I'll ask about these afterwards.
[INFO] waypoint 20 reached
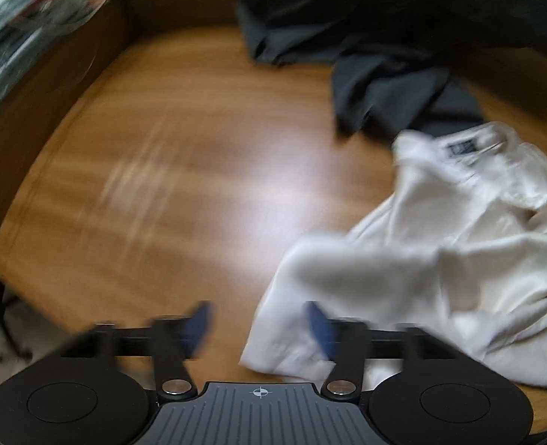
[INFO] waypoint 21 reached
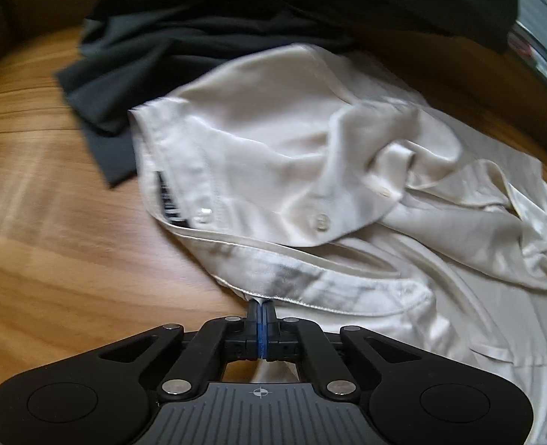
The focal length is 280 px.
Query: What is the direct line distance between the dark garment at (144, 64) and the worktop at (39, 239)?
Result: Approximately 17.4 cm.
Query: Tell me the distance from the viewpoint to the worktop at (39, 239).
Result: About 14.0 cm from the camera.
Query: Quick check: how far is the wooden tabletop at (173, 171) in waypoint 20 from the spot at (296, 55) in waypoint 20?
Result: About 27.5 cm apart.
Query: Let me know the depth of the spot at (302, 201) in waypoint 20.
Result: It's roughly 27.3 cm from the lens.
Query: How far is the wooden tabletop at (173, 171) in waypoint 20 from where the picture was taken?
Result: Around 30.3 cm.
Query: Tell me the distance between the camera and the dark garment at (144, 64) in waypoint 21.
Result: 20.5 cm or so.
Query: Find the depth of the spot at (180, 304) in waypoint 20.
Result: Close to 23.4 cm.
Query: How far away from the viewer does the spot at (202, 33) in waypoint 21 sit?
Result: Estimated at 23.1 cm.
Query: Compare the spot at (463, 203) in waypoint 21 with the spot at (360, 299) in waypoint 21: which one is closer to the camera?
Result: Looks like the spot at (360, 299) in waypoint 21.
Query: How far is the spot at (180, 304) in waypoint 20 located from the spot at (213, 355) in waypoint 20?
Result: Estimated: 5.5 cm.
